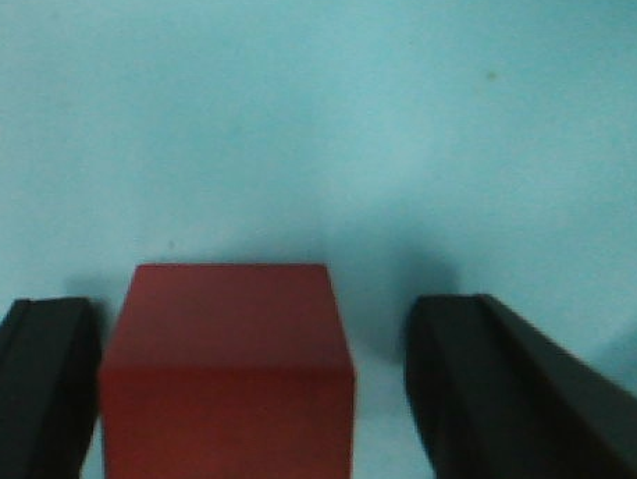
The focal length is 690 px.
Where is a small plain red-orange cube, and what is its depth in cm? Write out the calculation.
Position in the image: (224, 393)
Edges: (100, 389), (355, 389)
Span in the image = 355 − 100 = 255 px
Actual span ≈ 3.5 cm
Depth = focal length × actual span ÷ span in the image = 690 × 3.5 ÷ 255 = 9.5 cm
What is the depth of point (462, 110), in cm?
12.7
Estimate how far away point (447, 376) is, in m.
0.101
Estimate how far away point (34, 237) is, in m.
0.131
